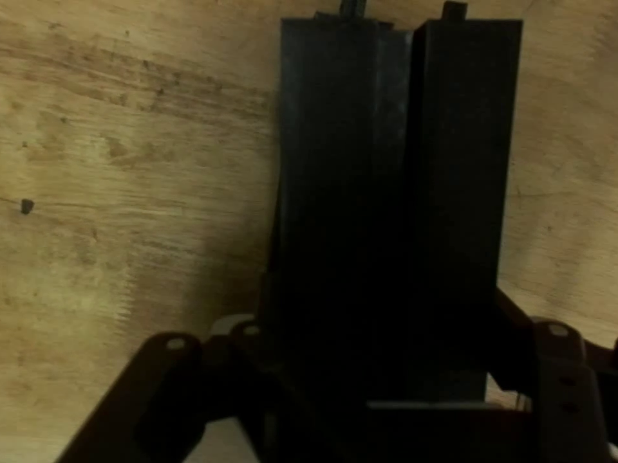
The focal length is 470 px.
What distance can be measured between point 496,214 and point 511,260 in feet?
0.30

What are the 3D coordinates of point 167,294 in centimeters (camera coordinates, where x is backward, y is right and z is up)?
(-20.6, -6.3, -2.8)

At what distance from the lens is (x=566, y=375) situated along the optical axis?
99 mm

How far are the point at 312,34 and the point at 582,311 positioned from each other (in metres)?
0.19

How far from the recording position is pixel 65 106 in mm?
183

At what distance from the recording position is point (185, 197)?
0.20m

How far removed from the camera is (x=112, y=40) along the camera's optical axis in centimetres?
18.1

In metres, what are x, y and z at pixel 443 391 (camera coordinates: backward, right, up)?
(-0.157, 0.044, -0.053)

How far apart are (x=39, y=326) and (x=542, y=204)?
0.759 ft

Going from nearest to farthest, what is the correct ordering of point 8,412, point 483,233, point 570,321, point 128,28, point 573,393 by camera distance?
point 573,393 < point 483,233 < point 128,28 < point 8,412 < point 570,321

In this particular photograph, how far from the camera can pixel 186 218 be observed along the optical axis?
200 millimetres

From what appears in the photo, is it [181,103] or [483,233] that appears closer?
[483,233]

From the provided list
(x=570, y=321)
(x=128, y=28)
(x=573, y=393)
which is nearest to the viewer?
(x=573, y=393)

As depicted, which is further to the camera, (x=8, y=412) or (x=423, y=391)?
(x=8, y=412)

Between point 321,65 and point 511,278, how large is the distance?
0.492ft

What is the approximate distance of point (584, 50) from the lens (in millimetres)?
208

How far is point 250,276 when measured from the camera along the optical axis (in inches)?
8.26

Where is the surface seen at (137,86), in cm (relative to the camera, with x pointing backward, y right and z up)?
(-18.6, -6.9, 5.8)

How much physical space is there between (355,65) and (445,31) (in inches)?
1.04

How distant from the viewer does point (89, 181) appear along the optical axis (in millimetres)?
191

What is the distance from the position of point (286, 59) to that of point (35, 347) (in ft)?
0.55

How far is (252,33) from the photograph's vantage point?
0.19 meters

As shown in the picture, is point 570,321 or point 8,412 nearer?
point 8,412
